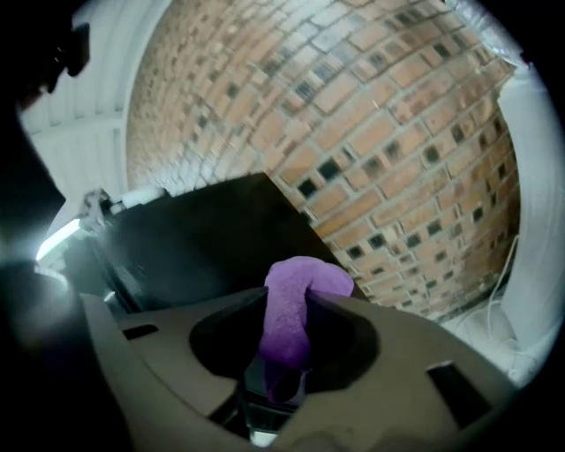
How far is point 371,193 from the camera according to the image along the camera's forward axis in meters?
0.294

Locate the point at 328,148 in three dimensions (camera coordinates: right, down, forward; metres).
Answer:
(0.107, -0.176, 0.284)

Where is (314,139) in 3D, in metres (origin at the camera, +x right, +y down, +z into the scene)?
(0.074, -0.201, 0.284)

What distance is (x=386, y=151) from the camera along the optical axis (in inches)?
9.30

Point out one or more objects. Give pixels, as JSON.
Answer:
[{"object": "cloth", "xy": [300, 283]}, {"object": "dark block", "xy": [194, 237]}]

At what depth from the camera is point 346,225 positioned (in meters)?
0.357

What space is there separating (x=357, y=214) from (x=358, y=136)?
0.634 feet

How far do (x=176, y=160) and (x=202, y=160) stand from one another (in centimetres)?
21.3

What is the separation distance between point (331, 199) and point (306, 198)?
0.068 m

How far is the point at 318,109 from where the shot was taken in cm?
24.8

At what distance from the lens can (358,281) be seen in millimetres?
426

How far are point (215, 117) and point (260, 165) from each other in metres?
0.234

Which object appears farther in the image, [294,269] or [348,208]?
[348,208]

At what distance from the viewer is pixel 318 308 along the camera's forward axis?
81 millimetres

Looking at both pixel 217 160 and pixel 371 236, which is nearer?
pixel 371 236

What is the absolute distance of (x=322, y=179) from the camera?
325mm

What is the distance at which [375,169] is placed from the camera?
0.870 feet
